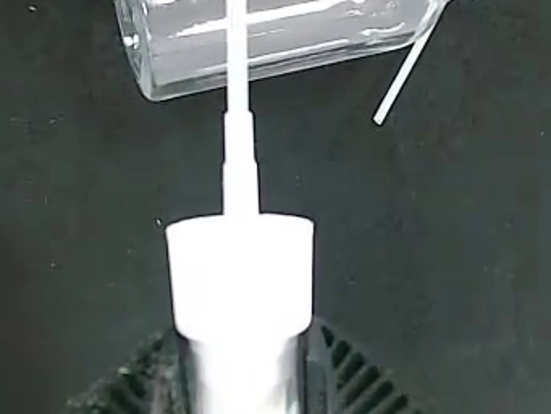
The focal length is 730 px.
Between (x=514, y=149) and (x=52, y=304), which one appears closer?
(x=52, y=304)

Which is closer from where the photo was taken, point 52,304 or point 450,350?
point 52,304

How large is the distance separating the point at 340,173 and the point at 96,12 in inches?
4.07

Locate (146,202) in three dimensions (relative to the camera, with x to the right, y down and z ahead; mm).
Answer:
(-43, -1, 246)

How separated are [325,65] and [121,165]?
78mm

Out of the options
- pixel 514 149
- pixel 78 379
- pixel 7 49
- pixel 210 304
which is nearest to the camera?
pixel 210 304

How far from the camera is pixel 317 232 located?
0.912ft

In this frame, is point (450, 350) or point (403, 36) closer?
point (403, 36)

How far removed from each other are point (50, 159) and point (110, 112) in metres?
0.023

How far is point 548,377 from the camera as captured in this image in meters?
0.359

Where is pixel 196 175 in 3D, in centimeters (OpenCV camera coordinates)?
(-2.7, -1.1, 25.1)

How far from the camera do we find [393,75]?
10.60 inches

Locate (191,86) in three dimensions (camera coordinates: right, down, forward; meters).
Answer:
(-0.023, -0.034, 0.208)

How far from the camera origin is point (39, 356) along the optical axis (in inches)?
9.75

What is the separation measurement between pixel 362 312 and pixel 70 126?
5.51 inches

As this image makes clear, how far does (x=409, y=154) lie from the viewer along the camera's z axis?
0.284 m

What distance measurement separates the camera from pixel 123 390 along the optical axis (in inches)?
4.42

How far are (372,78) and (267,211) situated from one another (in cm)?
6.1

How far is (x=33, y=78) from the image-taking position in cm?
21.9

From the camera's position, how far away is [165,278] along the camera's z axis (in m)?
0.257

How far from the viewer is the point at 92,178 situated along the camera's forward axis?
23.6 centimetres

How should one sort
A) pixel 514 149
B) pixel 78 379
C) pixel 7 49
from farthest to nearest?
pixel 514 149, pixel 78 379, pixel 7 49

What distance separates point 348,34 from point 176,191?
0.078 meters
